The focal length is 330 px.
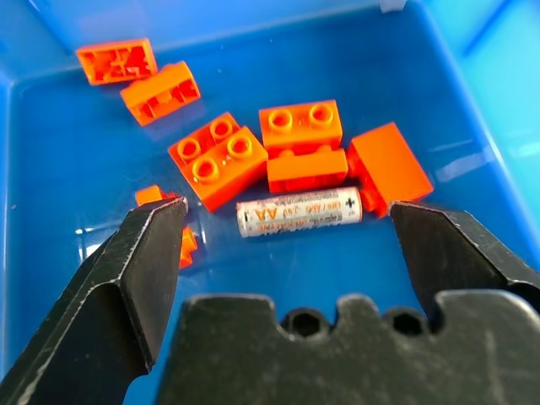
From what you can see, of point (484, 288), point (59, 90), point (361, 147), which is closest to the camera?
point (484, 288)

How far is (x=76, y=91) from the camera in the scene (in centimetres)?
16.2

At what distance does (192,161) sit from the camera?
0.134 metres

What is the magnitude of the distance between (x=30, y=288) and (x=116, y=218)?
0.137ft

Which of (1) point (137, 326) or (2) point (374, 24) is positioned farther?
(2) point (374, 24)

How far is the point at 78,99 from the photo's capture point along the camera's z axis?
160mm

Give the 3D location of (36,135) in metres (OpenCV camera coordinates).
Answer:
(-0.108, -0.032, 0.155)

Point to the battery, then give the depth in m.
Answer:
(298,212), 0.125 m

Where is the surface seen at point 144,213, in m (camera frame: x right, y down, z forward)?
(-0.029, 0.003, 0.079)

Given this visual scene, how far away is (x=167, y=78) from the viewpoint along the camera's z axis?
0.478ft

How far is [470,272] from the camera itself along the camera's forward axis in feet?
0.219

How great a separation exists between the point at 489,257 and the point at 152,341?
0.069m

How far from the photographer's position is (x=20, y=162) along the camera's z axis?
150 millimetres

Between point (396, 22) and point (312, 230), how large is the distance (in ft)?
0.386

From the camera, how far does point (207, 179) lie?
0.398 feet

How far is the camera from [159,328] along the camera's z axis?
0.074 metres

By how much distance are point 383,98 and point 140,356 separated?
0.142 meters

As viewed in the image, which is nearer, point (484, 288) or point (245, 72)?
point (484, 288)
